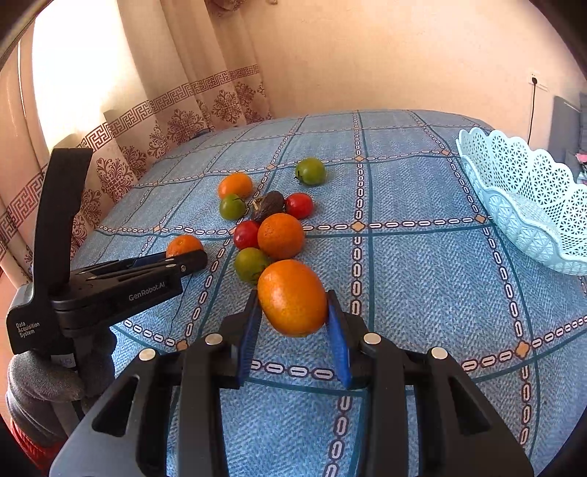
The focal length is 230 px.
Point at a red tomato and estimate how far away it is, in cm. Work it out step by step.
Position in the image: (298, 204)
Edge pixels: (285, 206), (313, 206)
Apparent span = 313 - 285 = 28 px
True span ≈ 2.7 cm
Depth = focal length · true span / apparent span = 230 · 2.7 / 28 = 22.2 cm
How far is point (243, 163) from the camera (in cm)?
34.6
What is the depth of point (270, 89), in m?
0.98
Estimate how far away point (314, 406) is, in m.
0.10
